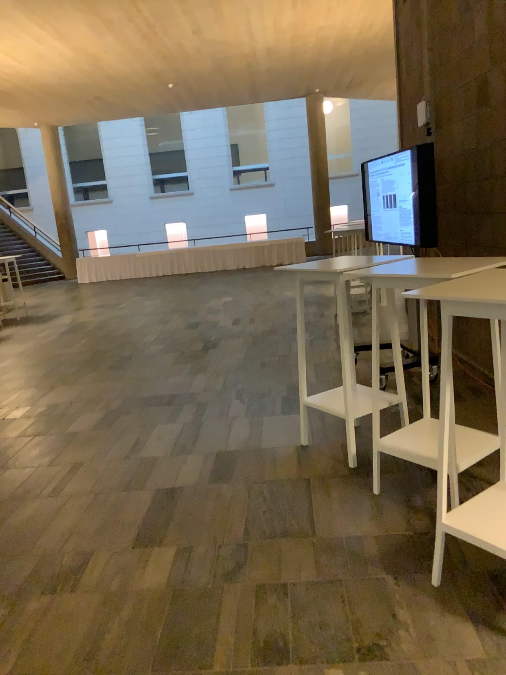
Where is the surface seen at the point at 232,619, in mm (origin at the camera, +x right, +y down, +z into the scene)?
(-76, 1101, 2135)

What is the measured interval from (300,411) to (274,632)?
1630 mm

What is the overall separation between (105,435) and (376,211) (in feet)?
9.77

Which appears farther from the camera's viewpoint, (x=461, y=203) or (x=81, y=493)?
(x=461, y=203)

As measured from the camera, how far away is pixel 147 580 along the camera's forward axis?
95.7 inches

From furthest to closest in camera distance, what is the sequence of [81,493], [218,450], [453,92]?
[453,92]
[218,450]
[81,493]

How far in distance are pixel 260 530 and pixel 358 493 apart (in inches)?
23.0

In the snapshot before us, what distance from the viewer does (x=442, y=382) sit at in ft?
7.55

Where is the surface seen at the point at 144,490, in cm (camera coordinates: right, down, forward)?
(-62, 93, 326)

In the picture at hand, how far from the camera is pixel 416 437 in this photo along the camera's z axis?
9.48ft

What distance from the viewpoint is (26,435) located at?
4359mm

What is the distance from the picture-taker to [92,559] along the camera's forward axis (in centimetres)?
262

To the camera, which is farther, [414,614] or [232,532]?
[232,532]

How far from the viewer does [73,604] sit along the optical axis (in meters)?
2.32

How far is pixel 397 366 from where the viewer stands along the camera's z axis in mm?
2914

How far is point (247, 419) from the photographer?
4238mm

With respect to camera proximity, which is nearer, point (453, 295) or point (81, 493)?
point (453, 295)

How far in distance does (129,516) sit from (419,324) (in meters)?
1.84

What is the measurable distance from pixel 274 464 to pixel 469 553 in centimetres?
134

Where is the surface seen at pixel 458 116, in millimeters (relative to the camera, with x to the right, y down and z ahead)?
(1598, -1654, 4336)

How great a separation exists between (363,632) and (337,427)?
1853 millimetres

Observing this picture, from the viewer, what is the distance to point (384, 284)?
273 cm

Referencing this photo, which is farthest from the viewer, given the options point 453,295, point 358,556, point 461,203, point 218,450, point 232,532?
point 461,203
